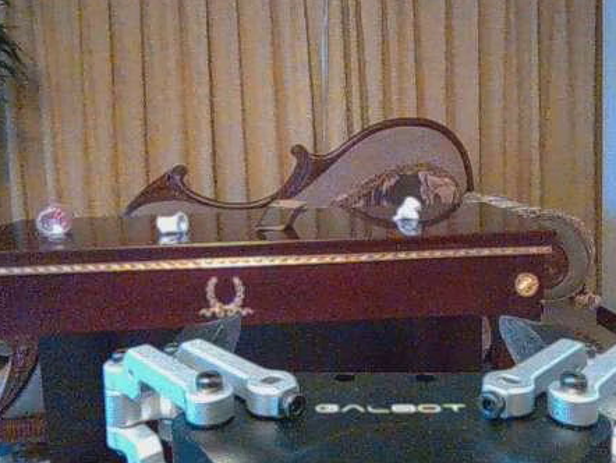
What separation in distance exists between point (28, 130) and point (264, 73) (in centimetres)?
131.9

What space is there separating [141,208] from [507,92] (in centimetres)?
205.2

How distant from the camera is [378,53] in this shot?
295.5cm

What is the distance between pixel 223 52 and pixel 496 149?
1621 mm

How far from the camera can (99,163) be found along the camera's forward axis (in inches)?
120.59

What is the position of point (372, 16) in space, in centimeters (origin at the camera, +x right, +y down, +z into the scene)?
(35.8, -119.0, 292.4)

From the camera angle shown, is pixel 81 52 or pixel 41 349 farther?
pixel 81 52

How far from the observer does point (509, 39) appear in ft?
9.602

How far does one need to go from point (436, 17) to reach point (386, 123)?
2.837 ft

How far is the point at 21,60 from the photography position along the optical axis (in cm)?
271.2

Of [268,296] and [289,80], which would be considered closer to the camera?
[268,296]

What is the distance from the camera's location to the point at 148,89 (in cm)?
299.1

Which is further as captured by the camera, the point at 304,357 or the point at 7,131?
the point at 7,131

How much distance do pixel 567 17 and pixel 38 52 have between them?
292.2 cm

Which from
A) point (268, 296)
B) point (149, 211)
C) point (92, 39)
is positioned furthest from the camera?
point (92, 39)

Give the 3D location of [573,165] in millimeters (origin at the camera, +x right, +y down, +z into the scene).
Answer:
(1532, -382, 3025)

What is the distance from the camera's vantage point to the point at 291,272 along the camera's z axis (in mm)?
966

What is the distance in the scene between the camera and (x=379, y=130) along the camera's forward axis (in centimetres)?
250.7

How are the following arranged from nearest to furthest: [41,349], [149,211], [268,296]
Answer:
[268,296]
[41,349]
[149,211]

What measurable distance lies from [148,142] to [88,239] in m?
2.095

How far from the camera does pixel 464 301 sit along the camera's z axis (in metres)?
0.966

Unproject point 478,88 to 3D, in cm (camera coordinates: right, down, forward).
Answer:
(96.2, -80.6, 297.0)

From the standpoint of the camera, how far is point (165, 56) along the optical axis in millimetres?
2960
